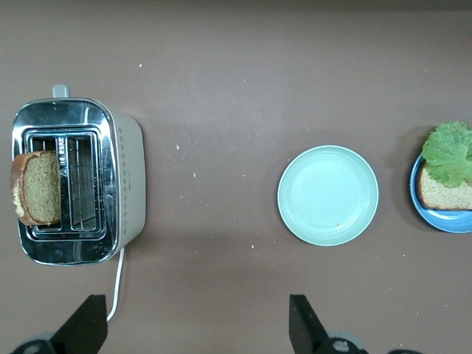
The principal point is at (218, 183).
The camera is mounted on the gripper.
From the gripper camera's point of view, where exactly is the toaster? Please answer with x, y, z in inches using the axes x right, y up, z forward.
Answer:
-6.9, 2.4, 17.5
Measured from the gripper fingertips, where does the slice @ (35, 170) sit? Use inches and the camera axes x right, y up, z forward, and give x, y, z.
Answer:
-9.5, 3.2, 10.3
